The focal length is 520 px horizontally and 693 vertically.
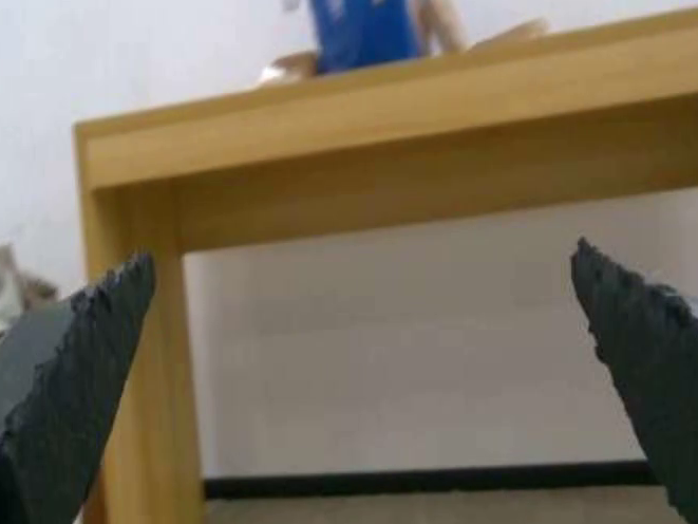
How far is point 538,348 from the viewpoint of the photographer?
141.1cm

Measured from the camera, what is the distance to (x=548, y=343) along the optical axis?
4.620ft

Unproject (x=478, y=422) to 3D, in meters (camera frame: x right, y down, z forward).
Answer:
(0.351, 0.329, 1.429)

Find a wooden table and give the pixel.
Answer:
[450, 112]

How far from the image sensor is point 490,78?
3.165 ft

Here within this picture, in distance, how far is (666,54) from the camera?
954mm

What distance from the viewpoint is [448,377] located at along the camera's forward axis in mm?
1438

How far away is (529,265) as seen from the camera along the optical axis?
4.621 ft

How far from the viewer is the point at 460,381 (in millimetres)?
1434

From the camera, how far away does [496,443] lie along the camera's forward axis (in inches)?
56.03
